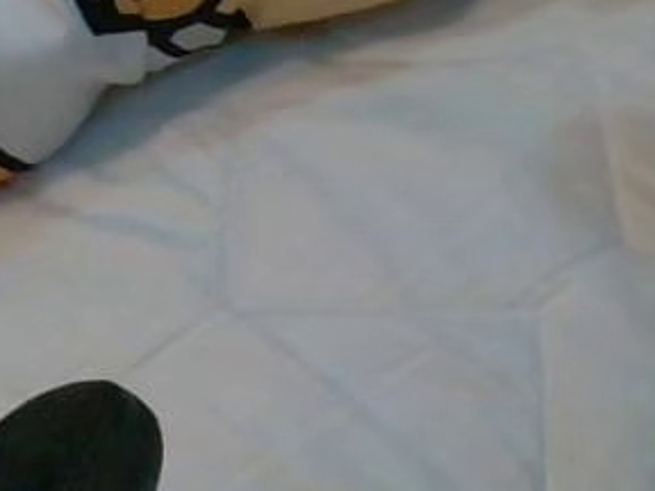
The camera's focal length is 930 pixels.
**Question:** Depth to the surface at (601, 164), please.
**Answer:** 30.6 cm

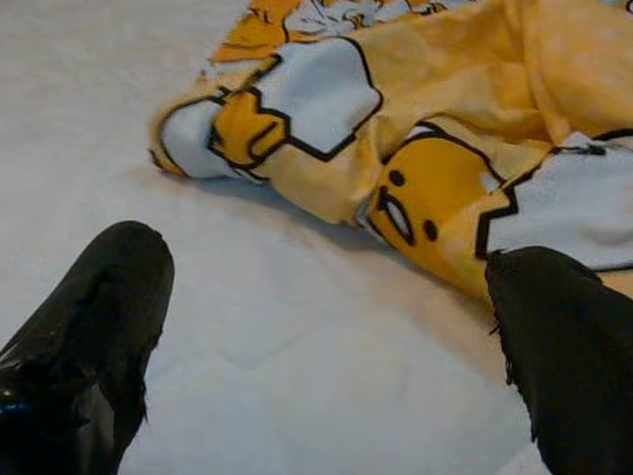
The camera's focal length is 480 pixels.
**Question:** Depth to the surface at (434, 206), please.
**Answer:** 29.1 cm

